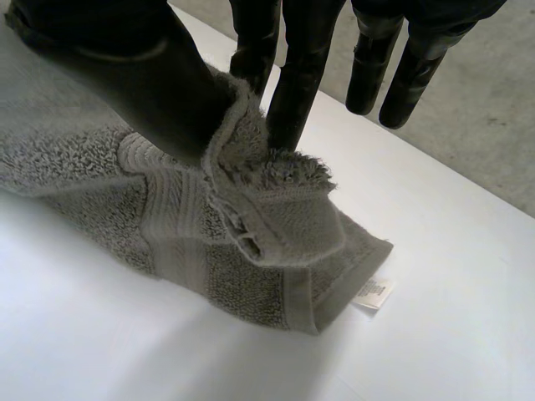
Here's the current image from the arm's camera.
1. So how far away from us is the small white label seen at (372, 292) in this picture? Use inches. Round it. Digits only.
16
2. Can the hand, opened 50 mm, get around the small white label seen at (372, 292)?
yes
